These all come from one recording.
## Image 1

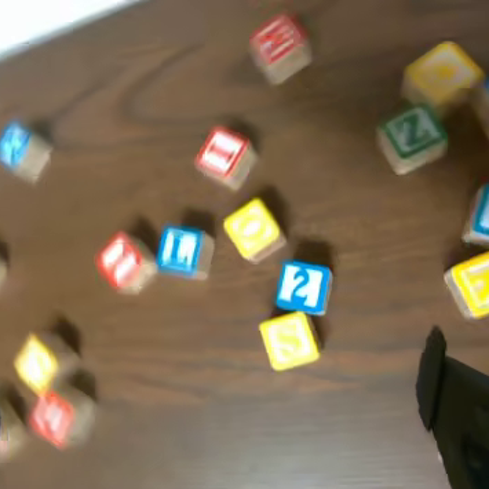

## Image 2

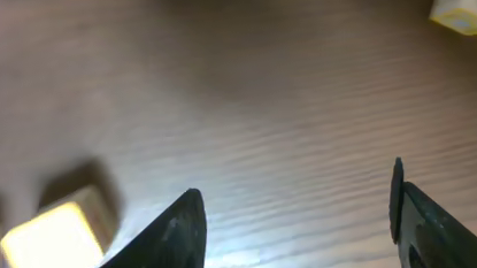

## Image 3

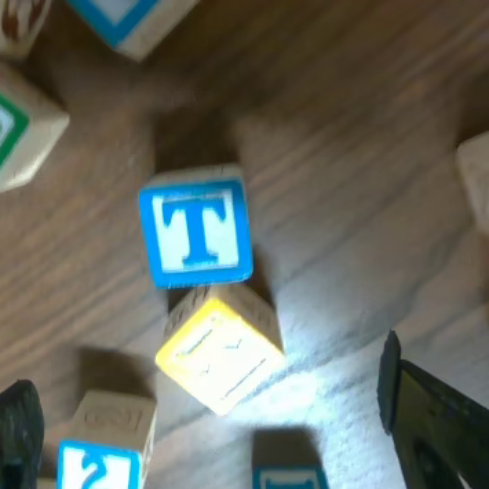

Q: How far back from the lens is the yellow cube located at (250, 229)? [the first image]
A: About 301 mm.
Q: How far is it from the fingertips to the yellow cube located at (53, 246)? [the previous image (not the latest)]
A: About 123 mm.
